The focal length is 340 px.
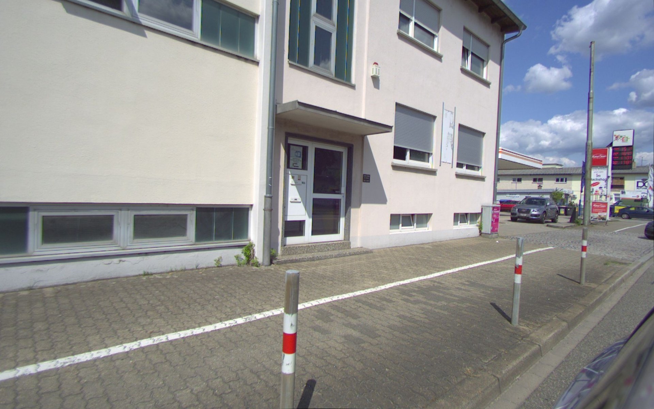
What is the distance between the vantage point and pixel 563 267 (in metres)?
7.13

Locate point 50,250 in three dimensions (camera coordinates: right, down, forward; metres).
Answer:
(-3.39, 0.59, 4.20)

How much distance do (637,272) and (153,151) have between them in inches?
388

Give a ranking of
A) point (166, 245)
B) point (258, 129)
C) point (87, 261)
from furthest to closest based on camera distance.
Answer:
point (258, 129) > point (166, 245) > point (87, 261)

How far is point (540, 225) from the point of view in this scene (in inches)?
762

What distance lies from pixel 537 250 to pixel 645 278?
8.10 ft

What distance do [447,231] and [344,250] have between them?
15.2 ft

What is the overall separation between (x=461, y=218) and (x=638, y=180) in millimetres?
72148

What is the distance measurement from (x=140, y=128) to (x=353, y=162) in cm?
430

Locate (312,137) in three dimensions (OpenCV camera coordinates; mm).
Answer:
(-196, -1223, 6822)

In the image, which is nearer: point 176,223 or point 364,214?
point 176,223

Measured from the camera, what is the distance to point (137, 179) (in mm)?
4770

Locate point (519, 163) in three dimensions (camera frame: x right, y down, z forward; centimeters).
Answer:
(1624, -295, 2794)

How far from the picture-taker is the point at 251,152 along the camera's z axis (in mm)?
5945

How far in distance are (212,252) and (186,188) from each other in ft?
3.52

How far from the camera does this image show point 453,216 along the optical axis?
10.6m

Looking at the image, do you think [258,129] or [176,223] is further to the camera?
[258,129]

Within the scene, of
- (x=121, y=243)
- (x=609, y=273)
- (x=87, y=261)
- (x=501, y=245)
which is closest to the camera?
(x=87, y=261)

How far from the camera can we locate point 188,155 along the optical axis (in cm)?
526

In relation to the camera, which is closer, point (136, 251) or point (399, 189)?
point (136, 251)

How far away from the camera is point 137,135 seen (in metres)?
4.77

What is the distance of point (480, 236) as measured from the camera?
1152cm

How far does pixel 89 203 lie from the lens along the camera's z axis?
15.3ft
